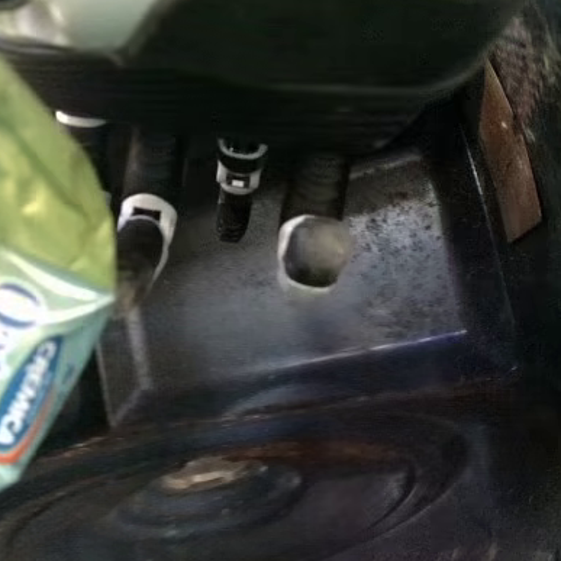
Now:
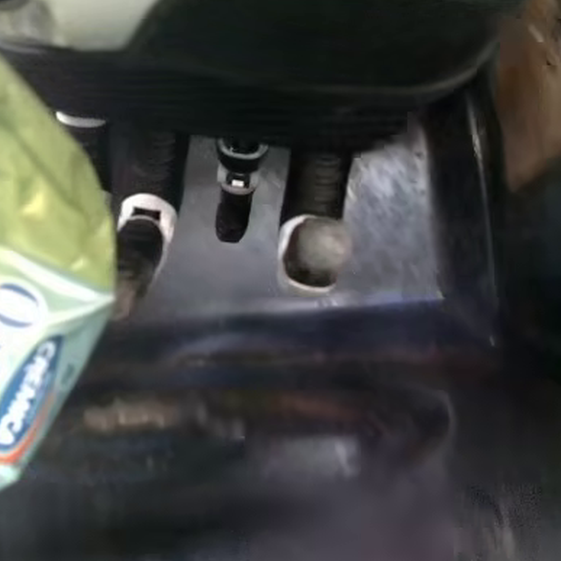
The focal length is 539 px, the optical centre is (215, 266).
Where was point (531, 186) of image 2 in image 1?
[520, 241]
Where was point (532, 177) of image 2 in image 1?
[519, 233]
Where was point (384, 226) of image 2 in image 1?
[407, 273]
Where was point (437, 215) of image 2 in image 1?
[452, 258]
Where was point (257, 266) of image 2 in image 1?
[298, 322]
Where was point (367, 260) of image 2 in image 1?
[397, 308]
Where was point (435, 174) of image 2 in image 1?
[447, 222]
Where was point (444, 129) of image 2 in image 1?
[450, 178]
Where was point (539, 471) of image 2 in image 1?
[523, 494]
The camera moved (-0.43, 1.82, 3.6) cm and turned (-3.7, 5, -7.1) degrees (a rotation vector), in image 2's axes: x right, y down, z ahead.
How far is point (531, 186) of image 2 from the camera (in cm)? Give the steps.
Match in image 1: (520, 241)
Lens distortion: too large to triangulate
Estimated depth: about 16.2 cm
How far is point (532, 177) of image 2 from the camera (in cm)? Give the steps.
Match in image 1: (519, 233)
Lens distortion: too large to triangulate
Estimated depth: about 15.9 cm
